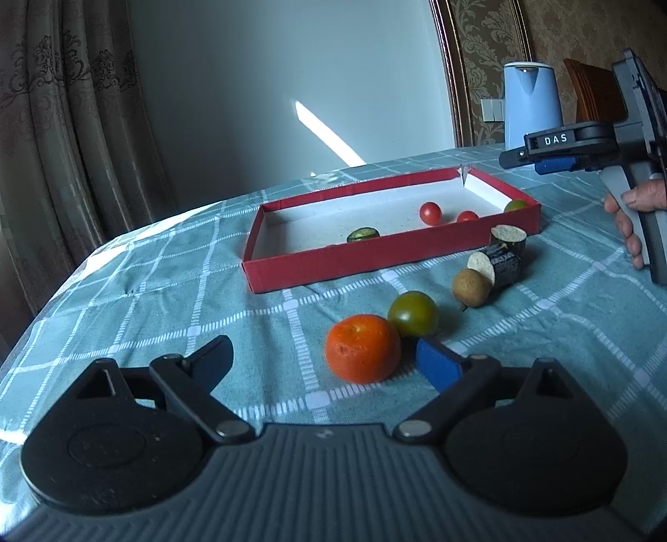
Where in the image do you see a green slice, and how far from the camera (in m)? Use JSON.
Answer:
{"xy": [363, 234], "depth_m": 0.285}

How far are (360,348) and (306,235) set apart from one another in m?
0.234

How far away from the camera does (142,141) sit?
1071 mm

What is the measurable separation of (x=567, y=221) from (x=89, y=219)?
108.7 centimetres

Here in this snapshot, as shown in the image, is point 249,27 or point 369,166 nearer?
point 369,166

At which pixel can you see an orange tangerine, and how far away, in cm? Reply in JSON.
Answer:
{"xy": [363, 348], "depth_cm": 16.2}

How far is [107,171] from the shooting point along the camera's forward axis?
806 mm

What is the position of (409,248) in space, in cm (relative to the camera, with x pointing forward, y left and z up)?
(27.1, -7.6, 1.4)

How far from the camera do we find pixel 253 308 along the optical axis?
0.260 m

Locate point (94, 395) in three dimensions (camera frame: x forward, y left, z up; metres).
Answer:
(0.070, 0.071, -0.041)

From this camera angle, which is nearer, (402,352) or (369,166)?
(402,352)

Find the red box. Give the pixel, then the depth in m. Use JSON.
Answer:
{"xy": [375, 261], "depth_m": 0.276}

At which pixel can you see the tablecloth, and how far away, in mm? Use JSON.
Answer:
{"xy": [167, 300], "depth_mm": 301}

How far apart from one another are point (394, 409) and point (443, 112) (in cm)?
119.2

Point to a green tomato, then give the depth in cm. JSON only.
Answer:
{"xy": [413, 314], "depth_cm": 18.2}

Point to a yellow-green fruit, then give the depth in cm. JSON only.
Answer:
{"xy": [516, 205], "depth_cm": 28.1}

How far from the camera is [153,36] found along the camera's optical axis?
0.907 metres

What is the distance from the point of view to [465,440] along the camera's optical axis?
0.172 feet

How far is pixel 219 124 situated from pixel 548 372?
1.294 m

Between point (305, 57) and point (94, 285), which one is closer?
point (94, 285)

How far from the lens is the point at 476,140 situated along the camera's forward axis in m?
1.010

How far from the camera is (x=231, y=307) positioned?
268 millimetres

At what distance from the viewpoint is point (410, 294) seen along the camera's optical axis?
7.58 inches
